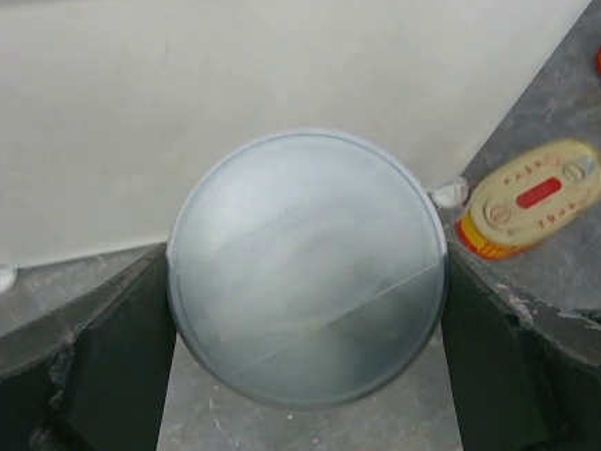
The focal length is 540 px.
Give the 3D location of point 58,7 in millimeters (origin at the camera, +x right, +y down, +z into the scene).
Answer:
(-93, -84, 204)

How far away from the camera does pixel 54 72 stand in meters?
0.239

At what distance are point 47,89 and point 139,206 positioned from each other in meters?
0.151

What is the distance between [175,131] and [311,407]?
0.694 feet

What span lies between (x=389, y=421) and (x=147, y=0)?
1.179ft

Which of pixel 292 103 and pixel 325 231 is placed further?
pixel 292 103

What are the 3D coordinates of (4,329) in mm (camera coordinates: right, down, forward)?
(-237, 83, 447)

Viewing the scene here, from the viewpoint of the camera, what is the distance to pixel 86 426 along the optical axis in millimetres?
90

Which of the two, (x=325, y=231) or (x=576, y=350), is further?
(x=325, y=231)

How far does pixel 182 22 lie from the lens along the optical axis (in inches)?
8.88

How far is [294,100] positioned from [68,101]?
0.117m

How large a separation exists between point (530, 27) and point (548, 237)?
10.75 inches

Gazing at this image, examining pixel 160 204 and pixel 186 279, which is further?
pixel 160 204

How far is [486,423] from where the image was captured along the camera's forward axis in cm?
10.9

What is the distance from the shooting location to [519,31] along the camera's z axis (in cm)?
28.2

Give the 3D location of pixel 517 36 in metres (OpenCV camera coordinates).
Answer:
(0.119, -0.104, 0.286)

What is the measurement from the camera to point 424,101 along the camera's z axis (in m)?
0.336

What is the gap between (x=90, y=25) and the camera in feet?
0.710

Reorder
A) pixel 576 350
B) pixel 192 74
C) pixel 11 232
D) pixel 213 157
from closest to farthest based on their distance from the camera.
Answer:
pixel 576 350, pixel 192 74, pixel 213 157, pixel 11 232

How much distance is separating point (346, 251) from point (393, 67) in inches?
7.49

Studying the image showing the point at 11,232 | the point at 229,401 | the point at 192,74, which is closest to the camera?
the point at 192,74

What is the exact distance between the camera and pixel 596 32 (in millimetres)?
590

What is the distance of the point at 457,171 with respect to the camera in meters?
0.464
